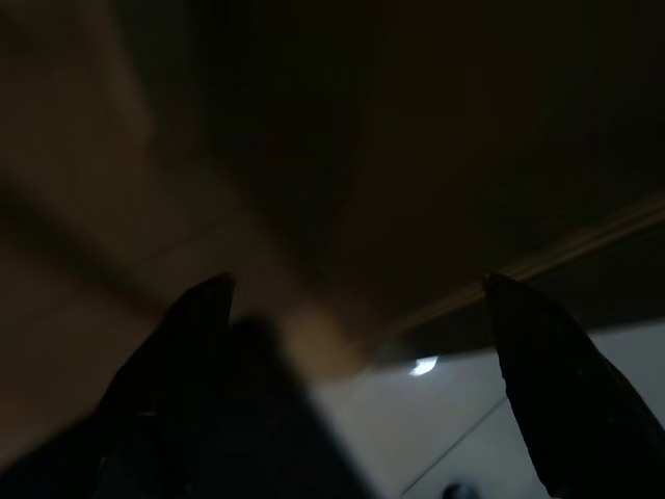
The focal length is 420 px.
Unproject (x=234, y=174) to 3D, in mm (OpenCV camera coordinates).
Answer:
(-206, -161, 876)

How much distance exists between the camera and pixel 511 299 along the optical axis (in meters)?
0.094

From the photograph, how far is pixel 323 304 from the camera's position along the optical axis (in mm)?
833

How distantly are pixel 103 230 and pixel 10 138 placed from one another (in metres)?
0.240

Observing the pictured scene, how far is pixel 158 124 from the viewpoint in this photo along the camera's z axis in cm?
87.6

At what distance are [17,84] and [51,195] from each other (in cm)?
21.1

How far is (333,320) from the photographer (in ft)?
2.767

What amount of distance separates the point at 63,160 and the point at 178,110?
0.252m

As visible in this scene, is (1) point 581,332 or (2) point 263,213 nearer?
(1) point 581,332

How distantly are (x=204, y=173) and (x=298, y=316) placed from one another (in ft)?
1.198

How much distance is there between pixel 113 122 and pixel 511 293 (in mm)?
944

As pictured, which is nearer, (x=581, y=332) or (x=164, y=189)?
(x=581, y=332)

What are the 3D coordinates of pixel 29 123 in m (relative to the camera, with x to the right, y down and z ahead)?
(-0.582, -0.245, 0.789)

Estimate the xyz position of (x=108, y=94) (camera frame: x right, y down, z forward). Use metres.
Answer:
(-0.453, -0.317, 0.833)

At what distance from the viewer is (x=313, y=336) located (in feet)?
2.781

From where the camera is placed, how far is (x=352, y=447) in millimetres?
740

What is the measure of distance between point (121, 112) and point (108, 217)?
221 millimetres

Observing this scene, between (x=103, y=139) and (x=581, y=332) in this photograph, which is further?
(x=103, y=139)

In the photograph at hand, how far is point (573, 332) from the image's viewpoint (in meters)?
0.079

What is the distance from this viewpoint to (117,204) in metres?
0.841

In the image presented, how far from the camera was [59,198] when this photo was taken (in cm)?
82.9
